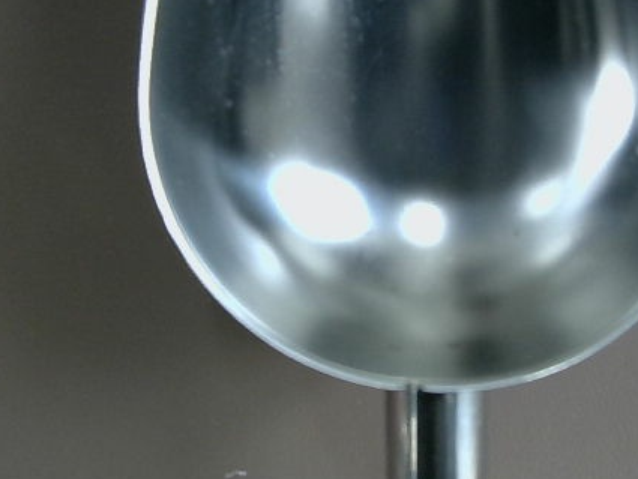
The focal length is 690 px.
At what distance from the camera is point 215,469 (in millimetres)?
186

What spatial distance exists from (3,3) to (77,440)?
0.11 metres

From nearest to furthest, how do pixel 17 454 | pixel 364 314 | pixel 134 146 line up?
pixel 364 314, pixel 134 146, pixel 17 454

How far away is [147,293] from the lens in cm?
17.6

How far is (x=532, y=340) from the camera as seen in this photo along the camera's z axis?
0.12 m

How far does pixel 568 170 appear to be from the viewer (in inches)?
5.28

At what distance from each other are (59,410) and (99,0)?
4.10 inches

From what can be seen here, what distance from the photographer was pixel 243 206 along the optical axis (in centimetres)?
13.6

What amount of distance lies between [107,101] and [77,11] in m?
0.02

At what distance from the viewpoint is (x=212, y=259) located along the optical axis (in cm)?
12.9

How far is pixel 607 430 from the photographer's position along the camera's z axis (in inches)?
6.65

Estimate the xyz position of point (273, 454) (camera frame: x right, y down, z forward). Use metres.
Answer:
(-0.012, 0.056, 0.182)

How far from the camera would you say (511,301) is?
0.426ft

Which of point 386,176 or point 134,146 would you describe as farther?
point 134,146

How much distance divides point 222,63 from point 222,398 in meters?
0.09

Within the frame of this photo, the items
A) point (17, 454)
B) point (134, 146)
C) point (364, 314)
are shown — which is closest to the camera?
point (364, 314)

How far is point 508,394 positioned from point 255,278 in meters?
0.08

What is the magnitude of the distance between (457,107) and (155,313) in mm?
91

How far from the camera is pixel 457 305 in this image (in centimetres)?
13.1

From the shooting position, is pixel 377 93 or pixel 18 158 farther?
pixel 18 158

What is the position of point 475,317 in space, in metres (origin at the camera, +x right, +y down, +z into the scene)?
(0.029, 0.015, 0.129)

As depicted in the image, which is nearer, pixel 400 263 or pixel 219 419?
pixel 400 263

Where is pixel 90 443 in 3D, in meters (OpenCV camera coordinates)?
(-0.060, 0.054, 0.189)
